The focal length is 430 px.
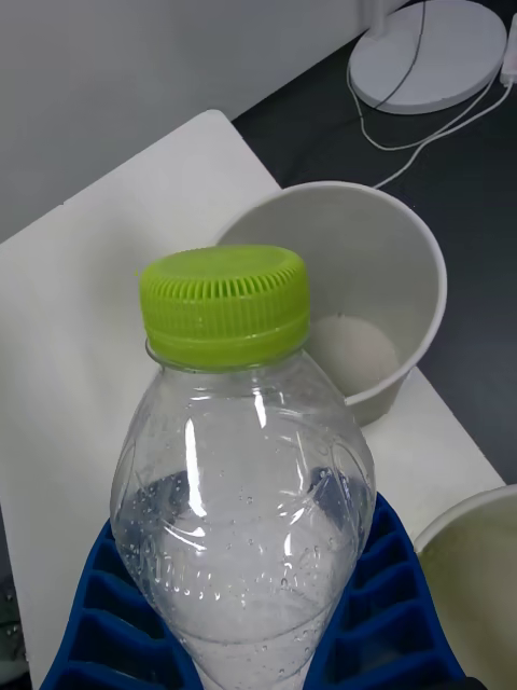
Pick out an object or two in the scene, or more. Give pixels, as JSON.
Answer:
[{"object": "lime-green cap", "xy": [223, 304]}]

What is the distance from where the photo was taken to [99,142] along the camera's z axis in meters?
1.61

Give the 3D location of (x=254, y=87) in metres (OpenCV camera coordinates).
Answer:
(0.004, -1.101, 1.773)

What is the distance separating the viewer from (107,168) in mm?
1702

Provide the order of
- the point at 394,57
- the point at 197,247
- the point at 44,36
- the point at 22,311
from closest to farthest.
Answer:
the point at 197,247 < the point at 22,311 < the point at 44,36 < the point at 394,57

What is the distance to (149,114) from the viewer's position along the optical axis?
1.62 m

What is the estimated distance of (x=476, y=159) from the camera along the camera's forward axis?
4.781 feet

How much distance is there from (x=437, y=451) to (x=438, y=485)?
3.8 centimetres

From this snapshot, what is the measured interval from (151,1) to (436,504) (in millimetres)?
1642

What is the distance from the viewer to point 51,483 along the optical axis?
60.7 centimetres

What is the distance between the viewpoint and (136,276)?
2.316 ft

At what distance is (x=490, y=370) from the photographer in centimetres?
118.8

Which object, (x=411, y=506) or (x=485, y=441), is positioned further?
(x=485, y=441)

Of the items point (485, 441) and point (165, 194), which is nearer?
point (165, 194)

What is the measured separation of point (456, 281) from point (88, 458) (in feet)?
3.86

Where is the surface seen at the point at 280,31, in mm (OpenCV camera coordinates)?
(105, -1246, 1645)

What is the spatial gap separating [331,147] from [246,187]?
1.13 metres

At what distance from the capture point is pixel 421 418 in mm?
498
